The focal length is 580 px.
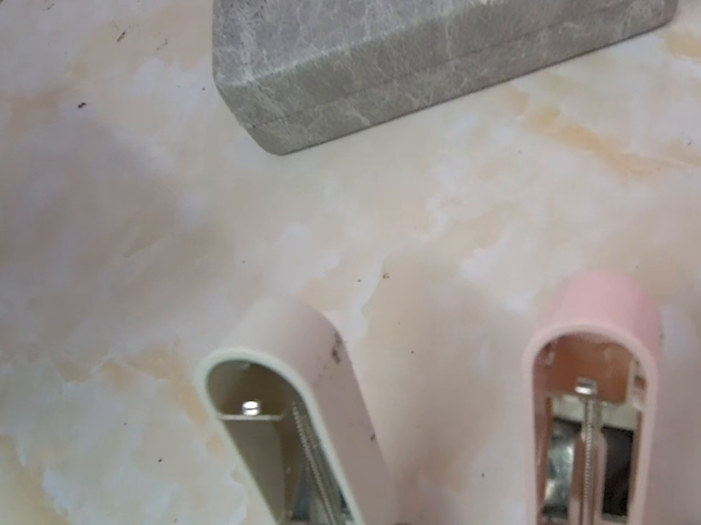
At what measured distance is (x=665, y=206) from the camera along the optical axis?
0.521 ft

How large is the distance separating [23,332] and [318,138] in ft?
0.395

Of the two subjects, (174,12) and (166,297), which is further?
(174,12)

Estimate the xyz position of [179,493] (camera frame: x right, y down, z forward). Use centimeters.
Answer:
(-4.6, 6.3, 17.9)

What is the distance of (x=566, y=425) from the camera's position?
91 millimetres

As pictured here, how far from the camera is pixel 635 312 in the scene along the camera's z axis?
84 millimetres

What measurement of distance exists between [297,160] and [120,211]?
0.071m

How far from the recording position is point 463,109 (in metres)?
0.210

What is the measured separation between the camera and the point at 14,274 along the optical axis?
0.255 m

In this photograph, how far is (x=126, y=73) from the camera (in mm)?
296

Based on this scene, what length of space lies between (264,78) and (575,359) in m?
0.149

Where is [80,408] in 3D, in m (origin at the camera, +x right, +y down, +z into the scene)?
(-0.081, 0.045, 0.210)

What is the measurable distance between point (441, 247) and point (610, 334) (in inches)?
4.19

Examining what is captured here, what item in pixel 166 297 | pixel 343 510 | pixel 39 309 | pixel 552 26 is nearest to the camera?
pixel 343 510

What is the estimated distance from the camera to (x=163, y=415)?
0.195 metres

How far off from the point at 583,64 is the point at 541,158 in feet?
0.137

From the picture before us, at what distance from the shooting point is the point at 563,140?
18.6cm

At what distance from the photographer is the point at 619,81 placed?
0.618ft

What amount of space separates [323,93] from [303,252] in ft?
0.167

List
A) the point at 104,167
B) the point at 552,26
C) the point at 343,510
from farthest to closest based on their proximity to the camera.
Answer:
the point at 104,167
the point at 552,26
the point at 343,510

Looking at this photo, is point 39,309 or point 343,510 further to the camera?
point 39,309

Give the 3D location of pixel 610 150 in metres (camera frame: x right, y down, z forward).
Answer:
(0.085, -0.035, 0.177)

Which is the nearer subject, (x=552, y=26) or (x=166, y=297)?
(x=552, y=26)
